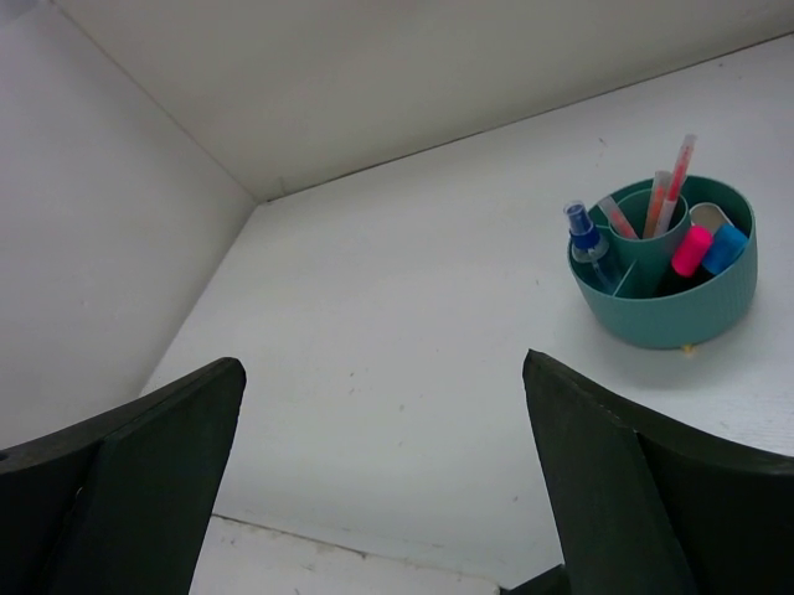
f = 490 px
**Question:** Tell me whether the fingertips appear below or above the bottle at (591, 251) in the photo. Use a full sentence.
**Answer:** In the photo, the fingertips are below the bottle at (591, 251).

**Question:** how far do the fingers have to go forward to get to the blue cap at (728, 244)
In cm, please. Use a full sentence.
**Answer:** For the fingertips to be even with the blue cap at (728, 244), the arm must advance 19 centimeters.

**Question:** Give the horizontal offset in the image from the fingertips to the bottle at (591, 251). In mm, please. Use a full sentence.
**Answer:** To be in line with the bottle at (591, 251), the fingertips should slide 172 millimeters right.

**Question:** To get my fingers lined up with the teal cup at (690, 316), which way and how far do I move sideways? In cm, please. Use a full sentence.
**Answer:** Taken left-right from the claw, the teal cup at (690, 316) is located 24 centimeters right.

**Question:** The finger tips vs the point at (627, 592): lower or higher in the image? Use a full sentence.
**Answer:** In the image, the finger tips appear higher than the point at (627, 592).

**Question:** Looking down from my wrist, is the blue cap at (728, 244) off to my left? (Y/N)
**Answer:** N.

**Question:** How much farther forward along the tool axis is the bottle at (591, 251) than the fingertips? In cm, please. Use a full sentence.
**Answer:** Depth-wise, along the approach, the bottle at (591, 251) lies in front of the fingers by 22 centimeters.

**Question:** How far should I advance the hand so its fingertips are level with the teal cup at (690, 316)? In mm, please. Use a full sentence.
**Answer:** Counting only the direction the gripper points, the teal cup at (690, 316) is ahead of the jaw tips by 162 millimeters.

